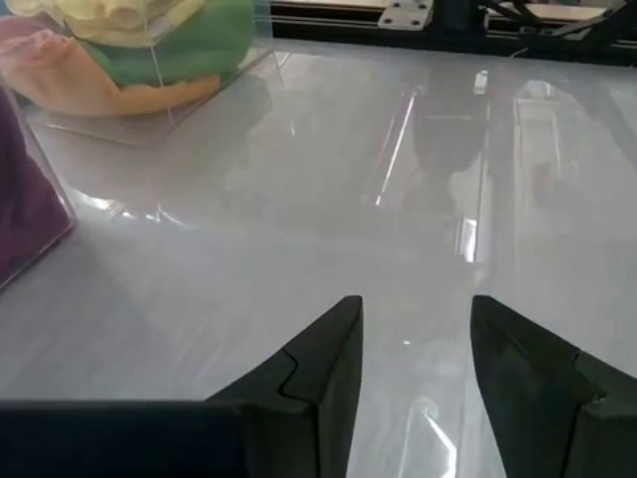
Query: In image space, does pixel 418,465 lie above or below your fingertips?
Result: In the shot, pixel 418,465 is below the fingertips.
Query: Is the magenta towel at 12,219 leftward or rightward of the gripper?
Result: With respect to the fingers, the magenta towel at 12,219 is located on the left.
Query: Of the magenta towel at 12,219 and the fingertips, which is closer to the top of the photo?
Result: The magenta towel at 12,219 is closer to the top edge than the fingertips.
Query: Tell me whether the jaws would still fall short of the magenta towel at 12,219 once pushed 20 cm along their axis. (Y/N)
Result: N
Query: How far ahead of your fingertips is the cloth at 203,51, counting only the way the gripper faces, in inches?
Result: For the fingertips to be even with the cloth at 203,51, the arm must advance 11.8 in.
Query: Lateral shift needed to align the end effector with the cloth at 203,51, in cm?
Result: In the left-right direction, the cloth at 203,51 is displaced from the claw by 16.3 cm to the left.
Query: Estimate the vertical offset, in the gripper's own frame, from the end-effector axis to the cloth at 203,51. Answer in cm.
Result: The up/down move of the end effector in its own frame that lines it up with the cloth at 203,51 is 8.5 cm up.
